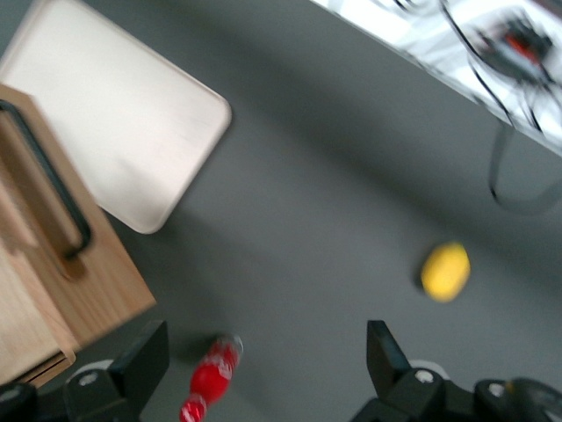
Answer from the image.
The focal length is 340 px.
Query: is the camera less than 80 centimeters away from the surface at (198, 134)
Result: yes
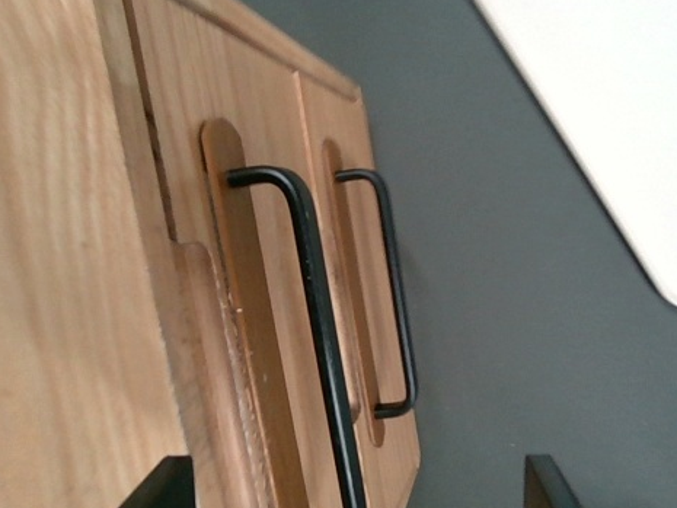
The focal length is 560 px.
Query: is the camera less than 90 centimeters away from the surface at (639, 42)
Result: yes
